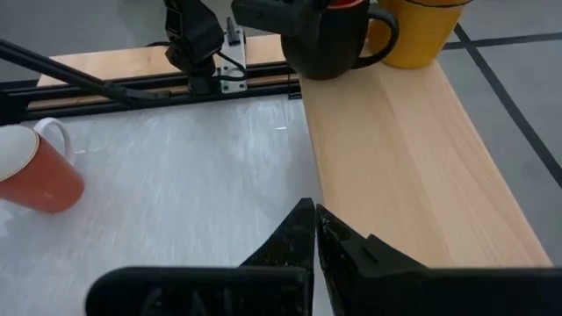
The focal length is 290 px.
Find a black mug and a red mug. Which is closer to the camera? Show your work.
Black mug: pixel (322, 51), depth ≈ 32.8 cm
Red mug: pixel (41, 183), depth ≈ 37.9 cm
Compare the depths: 32.8 < 37.9
Closer to the camera: black mug
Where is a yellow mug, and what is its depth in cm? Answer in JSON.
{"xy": [428, 17], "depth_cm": 31.8}
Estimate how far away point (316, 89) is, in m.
0.372
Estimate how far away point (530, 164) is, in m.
1.414
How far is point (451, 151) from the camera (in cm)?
31.9
